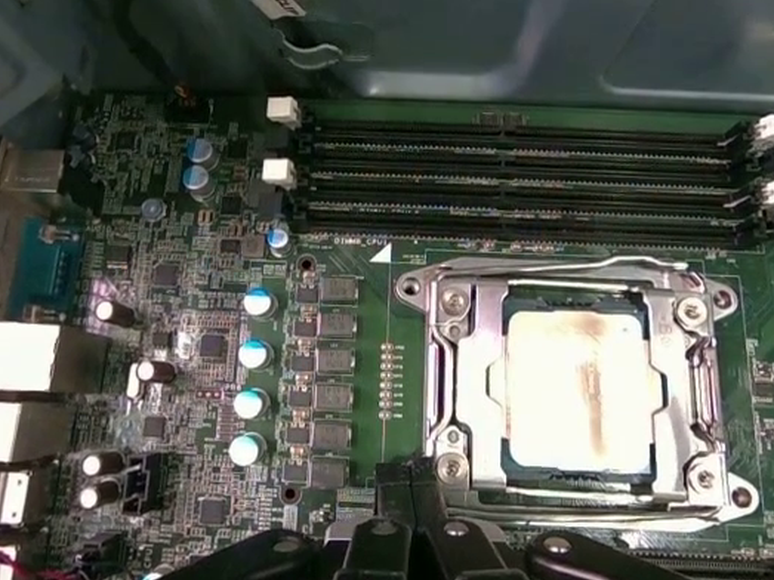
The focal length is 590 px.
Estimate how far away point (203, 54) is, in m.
0.173
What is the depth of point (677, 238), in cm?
17.9
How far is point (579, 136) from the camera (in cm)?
18.7
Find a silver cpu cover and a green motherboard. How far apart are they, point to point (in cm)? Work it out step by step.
Silver cpu cover: at (574, 397), depth: about 16.2 cm
Green motherboard: at (184, 267), depth: about 18.0 cm
Difference across the image: about 11.9 cm
Depth difference = 18.0 - 16.2 = 1.8 cm
Total distance = sqrt(difference across the image^2 + depth difference^2) = sqrt(11.9^2 + 1.8^2) = 12.0 cm
